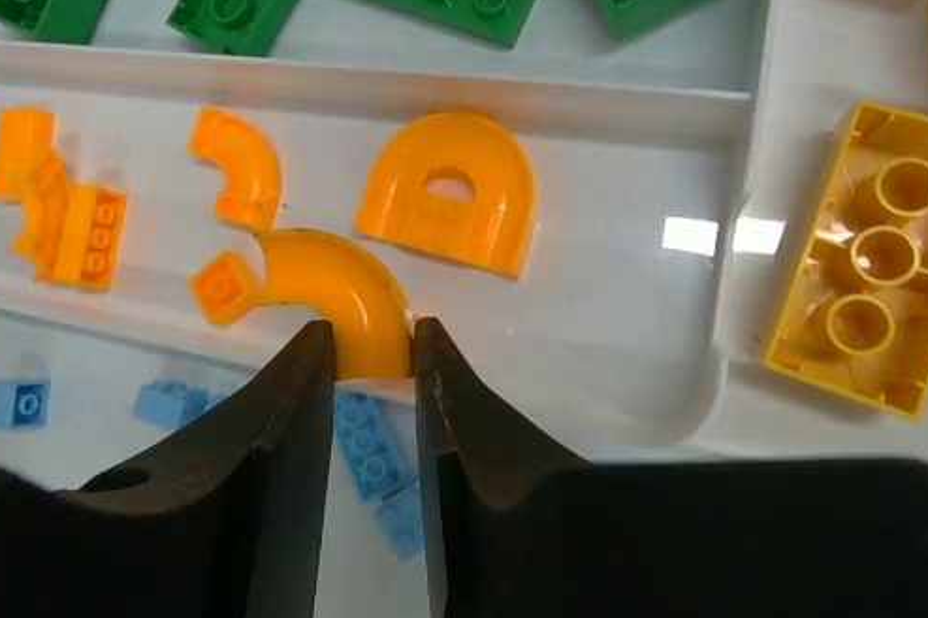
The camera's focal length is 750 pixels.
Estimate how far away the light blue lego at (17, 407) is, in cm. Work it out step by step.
Physical span ≈ 1.6 cm
Endpoints: (17, 379), (17, 428)
Apparent span = 428 - 379 = 49 px
Depth = focal length × physical span / apparent span = 750 × 1.6 / 49 = 24.5 cm
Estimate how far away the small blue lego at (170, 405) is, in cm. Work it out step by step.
Physical span ≈ 1.4 cm
Endpoints: (163, 427), (178, 381)
Apparent span = √((178 - 163)² + (427 - 381)²) = 48 px
Depth = focal length × physical span / apparent span = 750 × 1.4 / 48 = 21.9 cm
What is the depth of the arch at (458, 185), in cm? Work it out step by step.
Physical span ≈ 4.6 cm
Endpoints: (375, 162), (533, 206)
Apparent span = √((533 - 375)² + (206 - 162)²) = 164 px
Depth = focal length × physical span / apparent span = 750 × 4.6 / 164 = 21.0 cm
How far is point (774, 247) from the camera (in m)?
0.185
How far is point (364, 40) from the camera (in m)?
0.227
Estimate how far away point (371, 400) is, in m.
0.211
